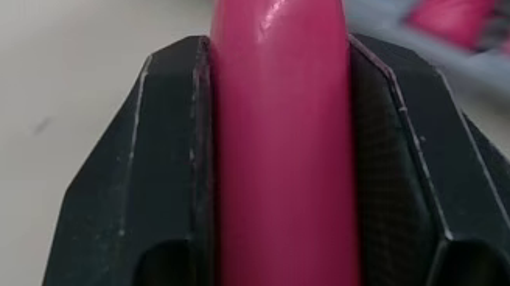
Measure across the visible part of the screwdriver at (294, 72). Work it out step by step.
Real size ≈ 1.9 cm
Edges: (214, 74), (349, 72)
Apparent size = sqrt((349 - 214)^2 + (74 - 72)^2) = 135 px
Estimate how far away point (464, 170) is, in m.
0.062
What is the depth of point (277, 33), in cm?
8.5
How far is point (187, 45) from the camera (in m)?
0.088
